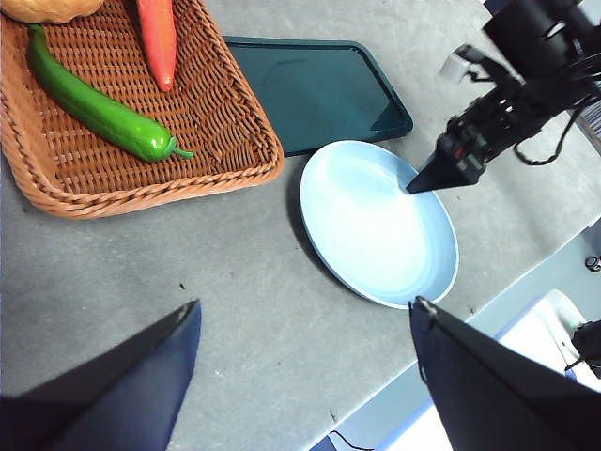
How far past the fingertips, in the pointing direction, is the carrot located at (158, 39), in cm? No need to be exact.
Roughly 31 cm.
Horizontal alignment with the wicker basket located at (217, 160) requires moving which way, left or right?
Left.
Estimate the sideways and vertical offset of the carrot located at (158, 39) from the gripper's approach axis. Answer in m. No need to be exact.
Move the gripper 0.14 m to the left and 0.09 m up.
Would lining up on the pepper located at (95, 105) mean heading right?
nope
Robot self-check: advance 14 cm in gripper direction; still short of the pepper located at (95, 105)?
yep
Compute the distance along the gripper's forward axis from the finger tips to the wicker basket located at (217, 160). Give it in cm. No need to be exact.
27 cm forward.
